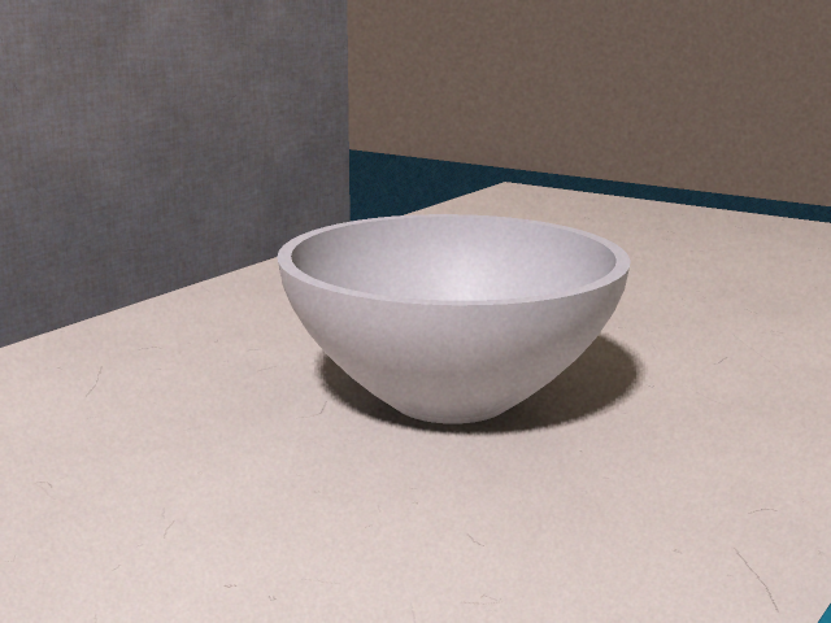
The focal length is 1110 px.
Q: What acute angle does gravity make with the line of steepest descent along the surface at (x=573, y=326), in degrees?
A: 20
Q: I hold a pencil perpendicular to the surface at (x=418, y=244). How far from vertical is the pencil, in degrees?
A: 72
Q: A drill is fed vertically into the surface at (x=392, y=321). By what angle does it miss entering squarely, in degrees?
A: 80
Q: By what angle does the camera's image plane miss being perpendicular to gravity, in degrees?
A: 72
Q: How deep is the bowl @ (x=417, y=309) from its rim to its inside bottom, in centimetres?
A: 4.5
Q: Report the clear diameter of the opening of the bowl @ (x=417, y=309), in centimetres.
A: 10.3
